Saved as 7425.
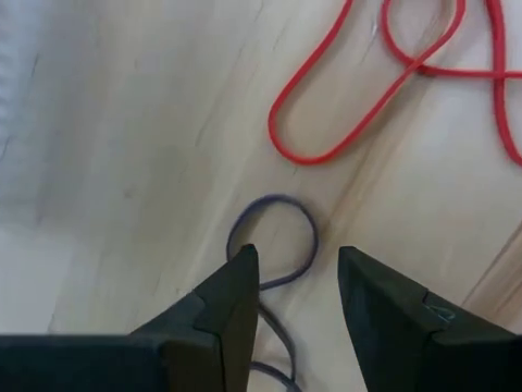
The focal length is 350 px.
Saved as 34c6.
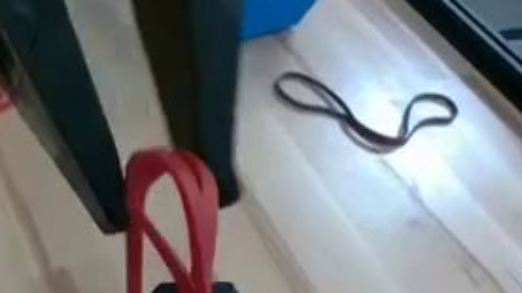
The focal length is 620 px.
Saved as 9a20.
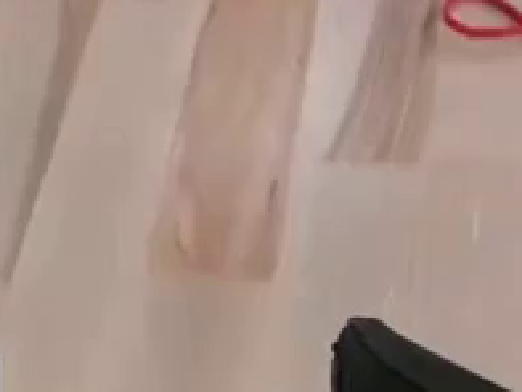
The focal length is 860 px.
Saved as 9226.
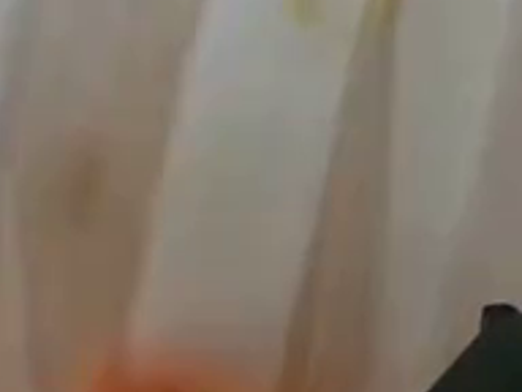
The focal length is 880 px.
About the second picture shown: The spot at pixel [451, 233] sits 357mm from the camera.
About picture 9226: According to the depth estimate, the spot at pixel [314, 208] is 259mm from the camera.
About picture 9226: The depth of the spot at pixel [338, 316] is 265mm.
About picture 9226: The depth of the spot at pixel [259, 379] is 263mm.
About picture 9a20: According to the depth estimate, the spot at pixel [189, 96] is 321mm from the camera.
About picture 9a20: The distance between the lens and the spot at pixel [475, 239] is 283mm.
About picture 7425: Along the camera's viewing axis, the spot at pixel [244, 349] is 80mm out.
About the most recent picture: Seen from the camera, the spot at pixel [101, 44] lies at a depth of 242mm.
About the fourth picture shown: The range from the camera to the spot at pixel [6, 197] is 243mm.
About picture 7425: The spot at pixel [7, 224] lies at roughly 130mm from the camera.
